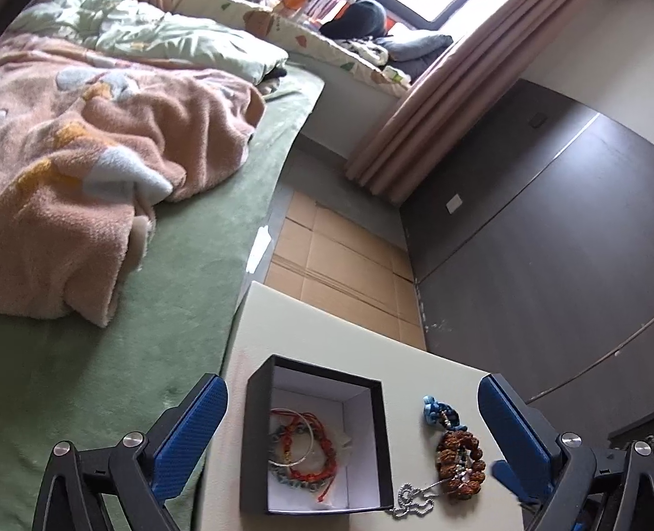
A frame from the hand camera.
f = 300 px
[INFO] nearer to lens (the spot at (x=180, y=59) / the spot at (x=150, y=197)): the spot at (x=150, y=197)
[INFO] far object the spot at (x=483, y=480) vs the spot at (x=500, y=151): the spot at (x=500, y=151)
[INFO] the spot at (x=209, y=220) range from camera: 347 mm
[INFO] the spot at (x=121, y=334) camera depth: 206 mm
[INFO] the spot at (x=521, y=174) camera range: 1029 mm
